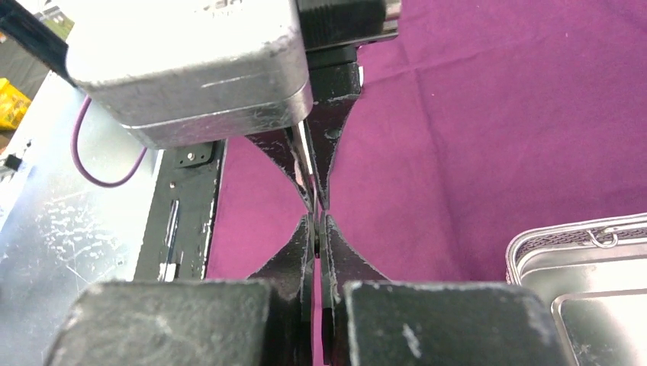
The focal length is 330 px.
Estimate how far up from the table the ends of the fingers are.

About 8.8 inches

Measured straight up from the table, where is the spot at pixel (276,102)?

About 12.2 inches

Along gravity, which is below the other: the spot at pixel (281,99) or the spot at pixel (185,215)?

The spot at pixel (185,215)

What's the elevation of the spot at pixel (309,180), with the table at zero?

About 8.1 inches

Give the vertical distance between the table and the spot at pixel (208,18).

About 12.9 inches

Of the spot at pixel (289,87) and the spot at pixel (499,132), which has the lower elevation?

The spot at pixel (499,132)

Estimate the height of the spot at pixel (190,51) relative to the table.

About 12.9 inches

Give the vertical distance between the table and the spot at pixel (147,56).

About 12.9 inches

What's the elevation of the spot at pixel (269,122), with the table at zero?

About 12.0 inches

